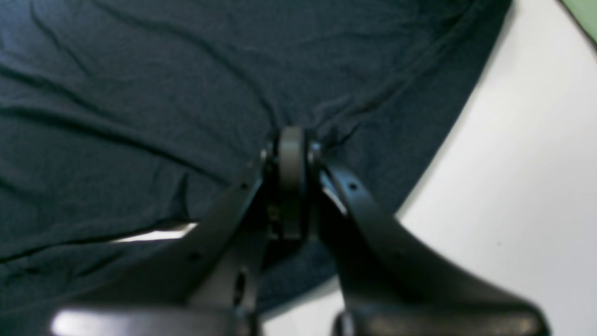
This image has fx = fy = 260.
Question: Compute the depth difference, the spot at (71, 21) minus the spot at (487, 177).
Answer: Looks like 7.7 centimetres.

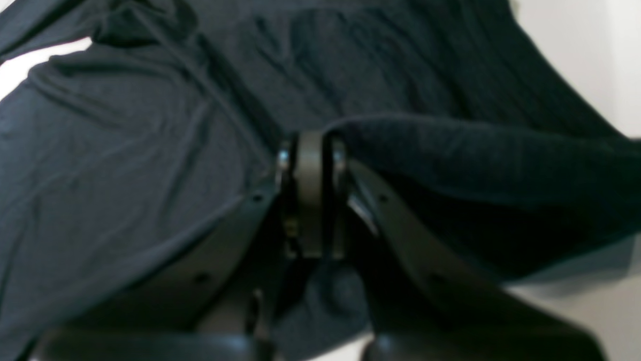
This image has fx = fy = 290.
Question: Compute the depth difference, the spot at (193, 151) minus the spot at (483, 43).
Answer: Looks like 5.3 centimetres.

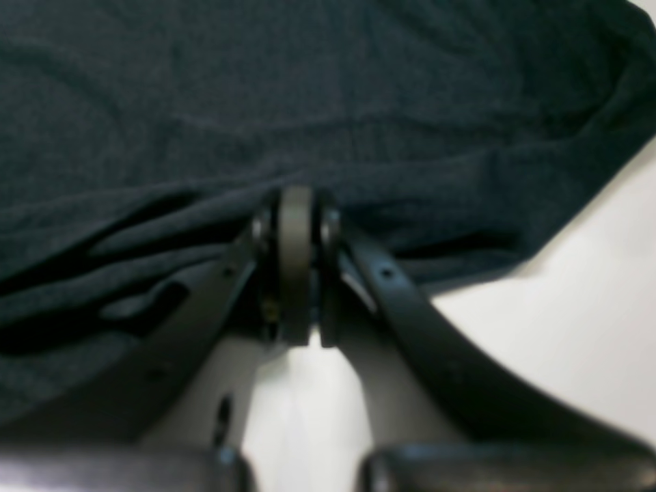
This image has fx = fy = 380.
Question: Compute the depth difference, the spot at (637, 113) minus the spot at (26, 387).
Answer: Looks like 7.0 centimetres.

